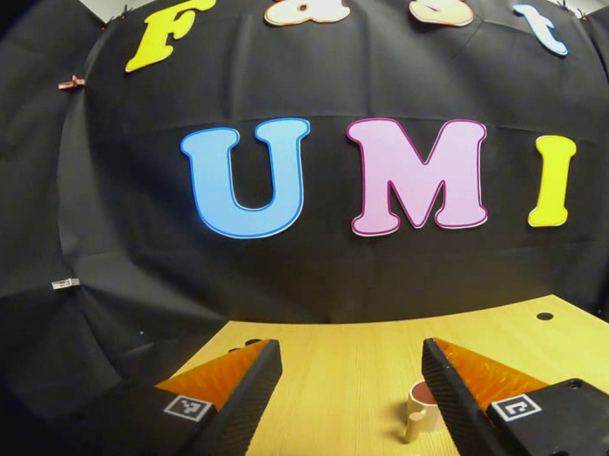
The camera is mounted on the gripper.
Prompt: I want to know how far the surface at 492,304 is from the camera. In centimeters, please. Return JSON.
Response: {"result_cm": 66}

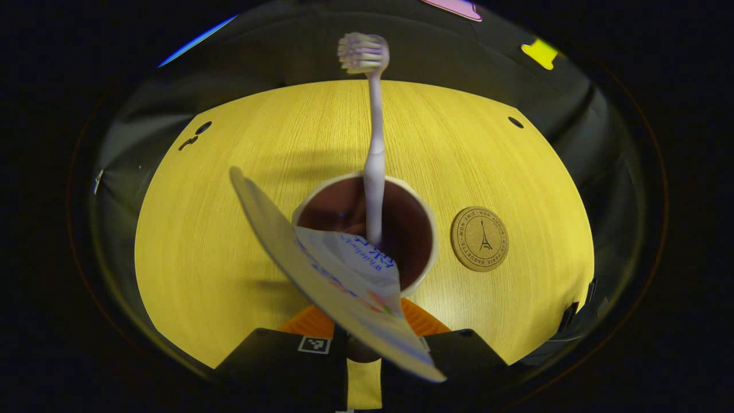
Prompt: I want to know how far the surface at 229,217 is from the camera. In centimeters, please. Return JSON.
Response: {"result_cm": 20}

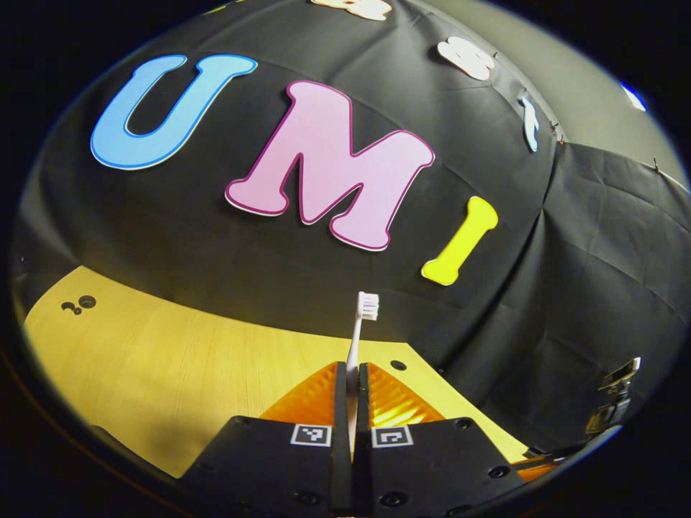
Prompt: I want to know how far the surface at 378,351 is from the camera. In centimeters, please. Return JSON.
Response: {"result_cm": 63}

